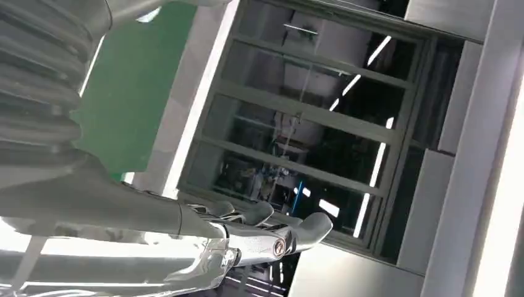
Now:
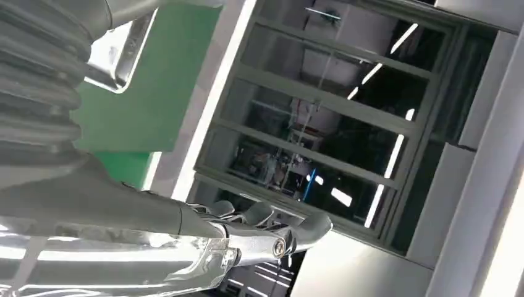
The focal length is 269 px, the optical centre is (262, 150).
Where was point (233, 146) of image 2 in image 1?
[217, 163]
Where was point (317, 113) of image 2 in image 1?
[300, 125]
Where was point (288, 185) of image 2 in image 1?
[276, 199]
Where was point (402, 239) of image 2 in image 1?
[391, 248]
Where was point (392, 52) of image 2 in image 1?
[368, 63]
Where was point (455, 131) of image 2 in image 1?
[433, 137]
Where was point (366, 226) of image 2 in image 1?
[354, 236]
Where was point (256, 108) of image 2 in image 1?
[239, 123]
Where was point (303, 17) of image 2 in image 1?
[281, 33]
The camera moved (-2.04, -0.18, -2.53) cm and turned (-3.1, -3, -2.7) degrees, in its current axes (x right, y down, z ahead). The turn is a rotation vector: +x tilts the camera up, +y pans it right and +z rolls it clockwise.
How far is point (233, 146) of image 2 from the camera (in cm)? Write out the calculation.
Match in image 1: (217, 163)
Lens distortion: small
Without the rotation = (217, 163) rotated by (3.1, 3, 2.7) degrees = (231, 147)
Parallax in x = 231 - 233 = -2 px, too small to triangulate
Depth by eye ≈ 319.0 cm
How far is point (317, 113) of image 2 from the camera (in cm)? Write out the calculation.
Match in image 1: (300, 125)
Lens distortion: small
Without the rotation = (300, 125) rotated by (3.1, 3, 2.7) degrees = (316, 112)
Parallax in x = 316 - 317 = -1 px, too small to triangulate
Depth by eye ≈ 319.6 cm
